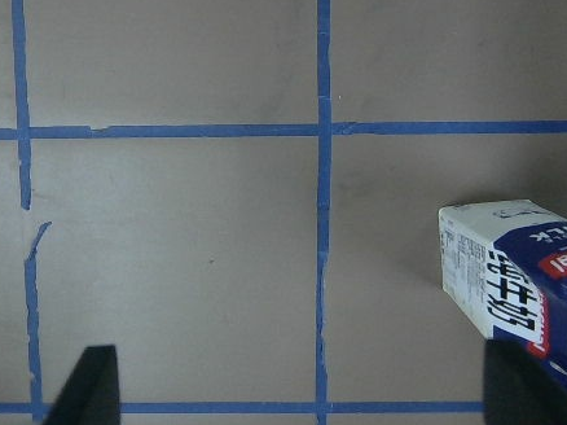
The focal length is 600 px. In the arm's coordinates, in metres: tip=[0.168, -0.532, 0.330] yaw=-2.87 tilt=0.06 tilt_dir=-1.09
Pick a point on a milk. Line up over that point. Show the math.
Milk: pixel (549, 301)
Going straight down, the gripper lands at: (274, 187)
Error right in the picture: about 0.152 m
Error up in the picture: about -0.047 m
Picture right, in the arm's axes = (cos(yaw), sin(yaw)) = (cos(-2.87), sin(-2.87)) = (-0.963, -0.268)
Picture up, in the arm's axes = (-sin(yaw), cos(yaw)) = (0.268, -0.963)
Move = error right * picture right + error up * picture up = 0.152 * (-0.963, -0.268) + (-0.047) * (0.268, -0.963) = (-0.159, 0.005) m
Target = tip + move = (0.168, -0.532) + (-0.159, 0.005) = (0.009, -0.527) m
Length of the move = sqrt((-0.159)^2 + 0.005^2) = 0.159 m
Lined up already (within 0.02 m)? 0.159 >= 0.02, so no
